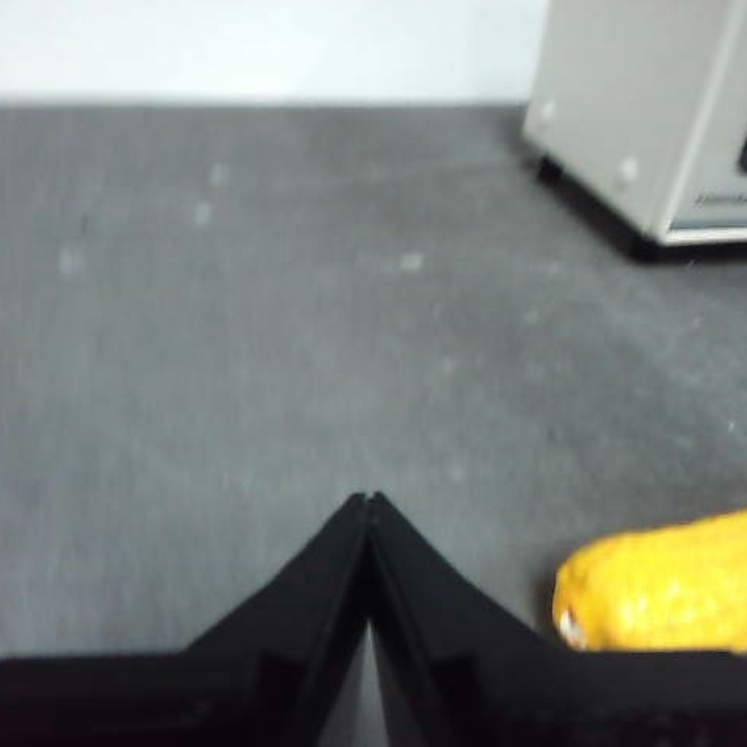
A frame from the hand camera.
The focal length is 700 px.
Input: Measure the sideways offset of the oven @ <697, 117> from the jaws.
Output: 7 in right
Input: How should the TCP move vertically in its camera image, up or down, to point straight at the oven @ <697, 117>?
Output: up
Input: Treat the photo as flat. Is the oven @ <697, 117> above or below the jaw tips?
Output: above
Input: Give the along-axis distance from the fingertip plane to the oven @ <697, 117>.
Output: roughly 13 in
